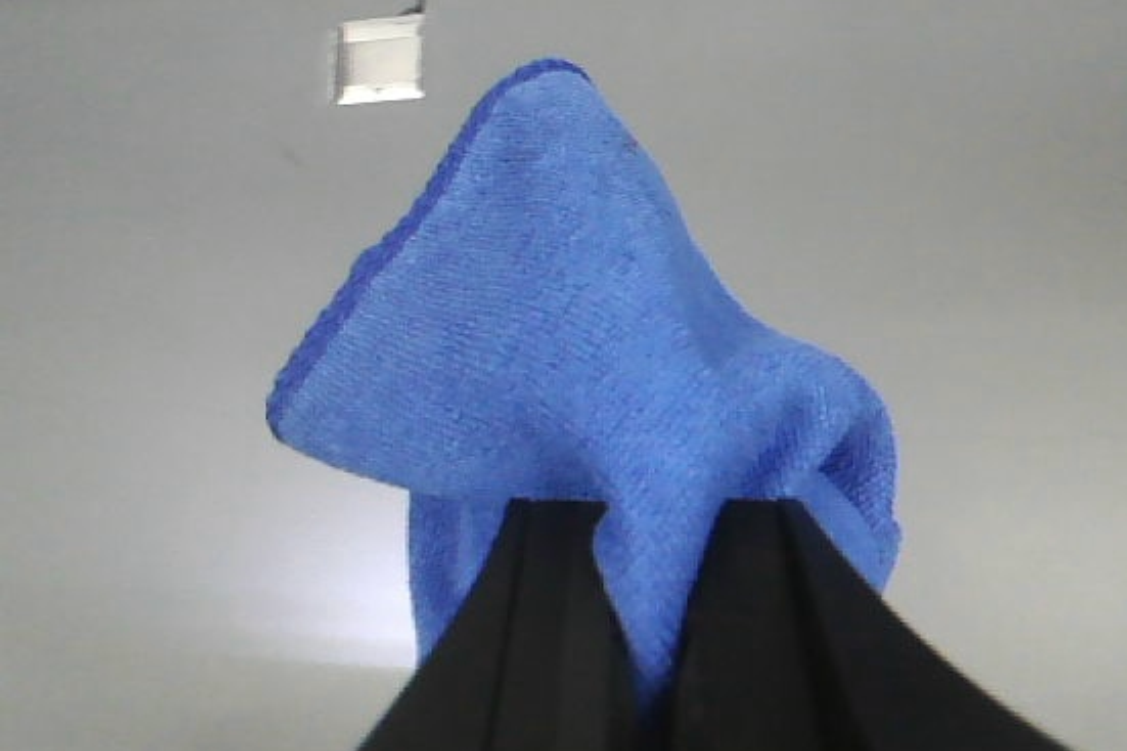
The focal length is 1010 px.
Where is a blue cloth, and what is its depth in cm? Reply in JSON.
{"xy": [538, 338], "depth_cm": 12.0}
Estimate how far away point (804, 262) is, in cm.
118.2
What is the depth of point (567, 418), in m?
0.115
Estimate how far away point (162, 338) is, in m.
1.222
